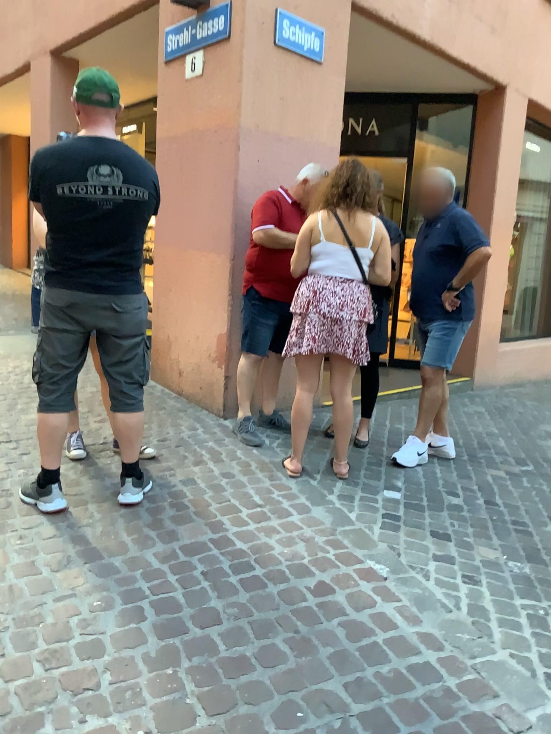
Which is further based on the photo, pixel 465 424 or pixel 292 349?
pixel 465 424

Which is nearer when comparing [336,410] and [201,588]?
[201,588]

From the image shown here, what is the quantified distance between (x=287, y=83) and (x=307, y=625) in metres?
3.28

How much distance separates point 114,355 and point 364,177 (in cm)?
154

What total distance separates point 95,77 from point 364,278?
1.52m

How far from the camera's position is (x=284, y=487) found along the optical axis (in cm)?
294

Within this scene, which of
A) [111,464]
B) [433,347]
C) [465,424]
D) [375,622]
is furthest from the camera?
[465,424]

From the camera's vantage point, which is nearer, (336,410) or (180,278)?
(336,410)

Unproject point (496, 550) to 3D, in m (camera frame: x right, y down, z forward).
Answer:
(0.91, 0.78, 2.50)

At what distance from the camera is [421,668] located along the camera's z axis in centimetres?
173

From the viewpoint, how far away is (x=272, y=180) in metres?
3.91

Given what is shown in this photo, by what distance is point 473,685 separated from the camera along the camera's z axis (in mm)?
1682

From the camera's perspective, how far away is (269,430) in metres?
3.74

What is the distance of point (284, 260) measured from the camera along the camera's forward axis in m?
3.53

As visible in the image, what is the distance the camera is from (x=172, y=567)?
7.07 ft

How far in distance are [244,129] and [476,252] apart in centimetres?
156

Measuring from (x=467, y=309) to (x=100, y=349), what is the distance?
2.07 m

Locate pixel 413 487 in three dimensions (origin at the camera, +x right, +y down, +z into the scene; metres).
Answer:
(0.70, 0.65, 3.09)

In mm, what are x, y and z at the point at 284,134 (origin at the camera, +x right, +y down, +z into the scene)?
(62, -1443, 3939)

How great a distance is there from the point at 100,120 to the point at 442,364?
2.29 metres

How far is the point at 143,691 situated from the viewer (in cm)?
159

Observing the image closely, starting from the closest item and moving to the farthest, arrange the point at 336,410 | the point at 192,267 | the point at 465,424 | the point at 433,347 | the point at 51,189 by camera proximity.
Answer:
the point at 51,189, the point at 336,410, the point at 433,347, the point at 192,267, the point at 465,424

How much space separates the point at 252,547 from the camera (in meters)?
2.33
